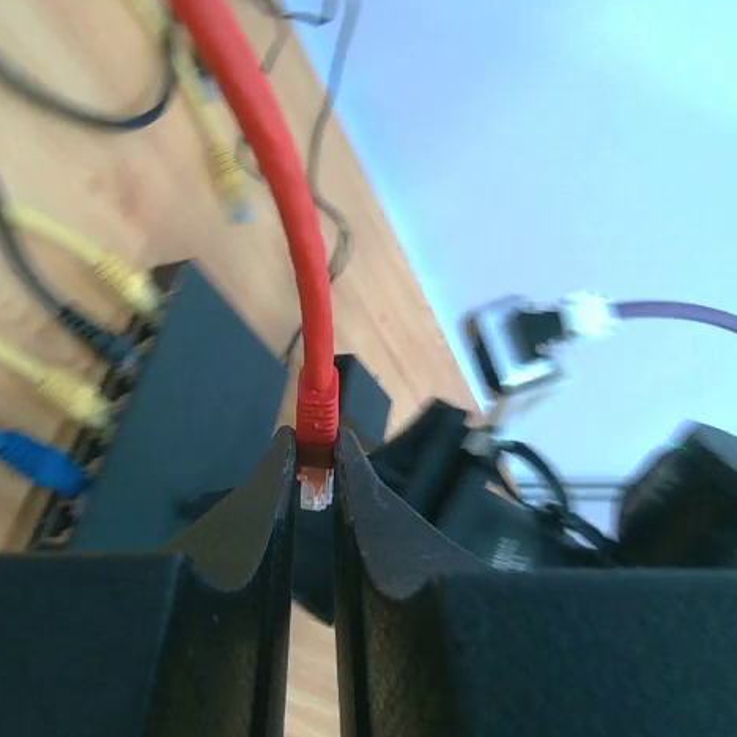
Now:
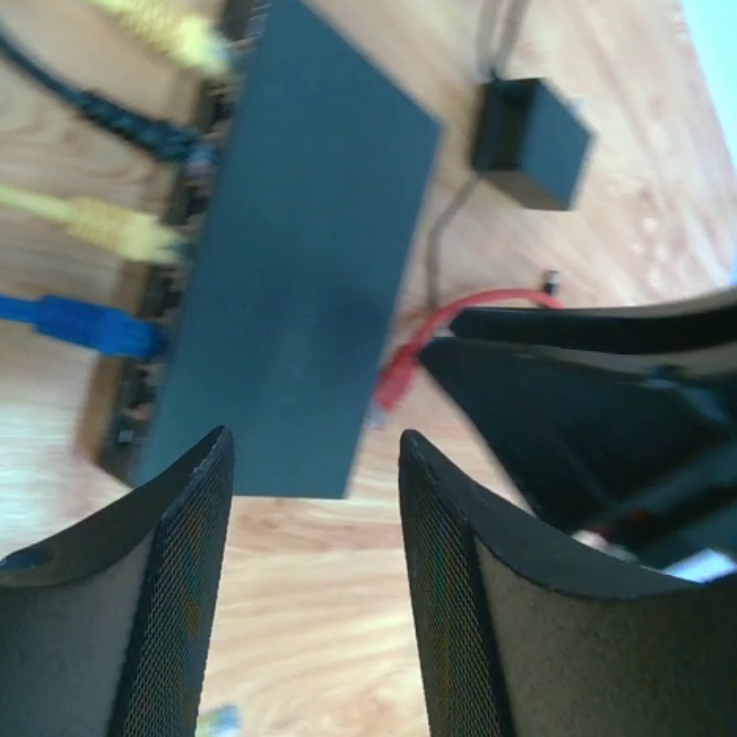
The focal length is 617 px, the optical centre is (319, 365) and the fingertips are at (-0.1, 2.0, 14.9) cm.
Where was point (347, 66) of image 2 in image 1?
[229, 319]
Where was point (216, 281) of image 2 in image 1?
[131, 443]
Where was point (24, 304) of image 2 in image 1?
out of view
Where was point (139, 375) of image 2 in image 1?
[62, 510]
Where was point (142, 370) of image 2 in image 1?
[66, 506]
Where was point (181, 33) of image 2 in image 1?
[131, 282]
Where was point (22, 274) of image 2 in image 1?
out of view
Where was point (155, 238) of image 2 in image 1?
[93, 406]
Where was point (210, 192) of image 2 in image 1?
[136, 380]
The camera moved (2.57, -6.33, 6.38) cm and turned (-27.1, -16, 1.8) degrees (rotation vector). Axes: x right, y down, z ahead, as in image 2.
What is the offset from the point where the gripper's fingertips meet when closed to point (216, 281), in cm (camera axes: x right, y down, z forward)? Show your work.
Match in image 1: (131, 443)
Lens distortion: small
With the camera's turn undone = (131, 443) rotated by (27.1, 16, -1.8) degrees = (305, 146)
Shift in y = 146 - 281 = -135 px
Pixels from centre = 146 - 365 = -219 px
Depth = (focal length * move down - pixels from centre * move ahead) / shift = (617 * (-6.33) - (-219) * 6.38) / (-135) = (-3905.61 - (-1397.22)) / (-135) = -2508.39 / (-135) = 18.6 cm
Right of the camera = (x - centre x) * depth / focal length = (216 - 319) * 18.6 / 617 = -3.1 cm
Down from the camera = (y - centre y) * depth / focal length = (281 - 365) * 18.6 / 617 = -2.5 cm
From the fingertips = (right, down, depth) - fingertips = (-3.1, -2.5, 18.6) - (-0.1, 2.0, 14.9) = (-3.0, -4.5, 3.7) cm
Between the fingers? no
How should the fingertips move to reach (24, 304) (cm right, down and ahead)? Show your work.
Match in image 1: out of view, so can't triangulate
Depth by eye ~ 15.8 cm
Right of the camera = (x - centre x) * depth / focal length = (24 - 319) * 15.8 / 617 = -7.6 cm
Down from the camera = (y - centre y) * depth / focal length = (304 - 365) * 15.8 / 617 = -1.6 cm
From the fingertips = (right, down, depth) - fingertips = (-7.6, -1.6, 15.8) - (-0.1, 2.0, 14.9) = (-7.5, -3.6, 0.9) cm
Between the fingers? no
